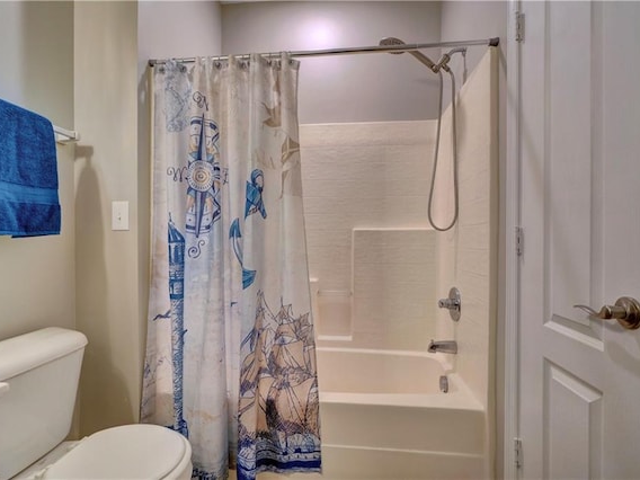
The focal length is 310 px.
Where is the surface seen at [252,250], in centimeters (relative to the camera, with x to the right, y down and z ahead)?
(-28, 4, 130)

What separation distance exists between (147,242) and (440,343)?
5.21ft

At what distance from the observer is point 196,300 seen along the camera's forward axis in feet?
4.34

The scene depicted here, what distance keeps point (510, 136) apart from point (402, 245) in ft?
3.46

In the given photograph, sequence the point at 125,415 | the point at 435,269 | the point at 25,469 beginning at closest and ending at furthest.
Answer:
the point at 25,469, the point at 125,415, the point at 435,269

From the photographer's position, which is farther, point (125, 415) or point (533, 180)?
point (125, 415)

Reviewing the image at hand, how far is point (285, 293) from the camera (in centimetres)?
132

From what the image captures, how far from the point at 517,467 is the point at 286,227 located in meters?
1.22

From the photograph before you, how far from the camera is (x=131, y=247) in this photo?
1.36 m

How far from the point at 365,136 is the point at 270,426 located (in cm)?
180

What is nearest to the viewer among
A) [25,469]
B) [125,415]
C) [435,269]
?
[25,469]

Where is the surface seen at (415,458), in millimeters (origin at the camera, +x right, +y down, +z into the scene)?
(398, 910, 1304)

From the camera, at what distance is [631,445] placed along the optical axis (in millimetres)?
689

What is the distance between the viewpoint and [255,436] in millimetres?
1285

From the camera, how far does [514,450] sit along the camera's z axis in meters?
1.12

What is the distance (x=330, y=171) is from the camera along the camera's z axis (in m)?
2.18

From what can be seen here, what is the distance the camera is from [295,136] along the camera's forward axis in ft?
4.42

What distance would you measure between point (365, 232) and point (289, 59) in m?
1.16

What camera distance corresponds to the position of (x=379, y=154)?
7.06 feet

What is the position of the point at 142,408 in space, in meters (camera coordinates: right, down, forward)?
(-0.78, 0.74, 1.37)

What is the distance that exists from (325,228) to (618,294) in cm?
162

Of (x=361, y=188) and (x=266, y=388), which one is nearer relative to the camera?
(x=266, y=388)

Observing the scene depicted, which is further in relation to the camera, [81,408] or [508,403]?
[81,408]
